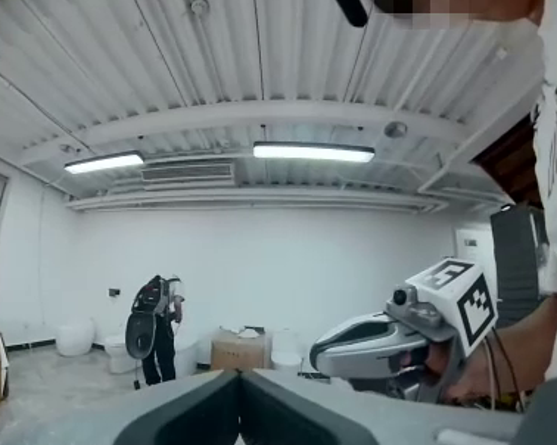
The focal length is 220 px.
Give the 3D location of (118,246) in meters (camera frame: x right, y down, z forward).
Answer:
(-2.748, 0.342, 3.227)

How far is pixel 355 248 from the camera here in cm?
347.3

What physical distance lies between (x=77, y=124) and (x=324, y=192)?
3.23 metres

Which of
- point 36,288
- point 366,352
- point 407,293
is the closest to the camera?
point 366,352

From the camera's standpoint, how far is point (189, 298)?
120.58 inches

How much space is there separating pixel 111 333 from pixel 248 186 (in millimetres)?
3428

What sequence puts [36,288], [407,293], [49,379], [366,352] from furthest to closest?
1. [36,288]
2. [49,379]
3. [407,293]
4. [366,352]

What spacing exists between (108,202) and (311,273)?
3.50 metres

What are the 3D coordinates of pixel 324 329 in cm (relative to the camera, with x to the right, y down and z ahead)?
(73.0, 155.3, 306.7)

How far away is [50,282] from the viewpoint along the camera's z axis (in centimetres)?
248.8

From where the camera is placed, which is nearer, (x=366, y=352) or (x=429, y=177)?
(x=366, y=352)

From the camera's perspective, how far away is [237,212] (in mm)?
3526

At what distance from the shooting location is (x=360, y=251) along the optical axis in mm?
3464

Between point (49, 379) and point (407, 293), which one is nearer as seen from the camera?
point (407, 293)

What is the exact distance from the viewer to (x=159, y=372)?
6.201 feet

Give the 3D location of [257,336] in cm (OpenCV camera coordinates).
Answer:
(-25.4, 152.5, 271.4)

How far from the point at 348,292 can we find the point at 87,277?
4479mm

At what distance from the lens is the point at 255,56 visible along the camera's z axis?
5.322 feet

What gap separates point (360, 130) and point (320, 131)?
17.27 inches

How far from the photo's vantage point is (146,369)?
1.81 meters

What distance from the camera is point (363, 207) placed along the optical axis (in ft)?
11.67

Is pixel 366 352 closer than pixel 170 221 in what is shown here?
Yes

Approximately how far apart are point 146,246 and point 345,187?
338.5 centimetres
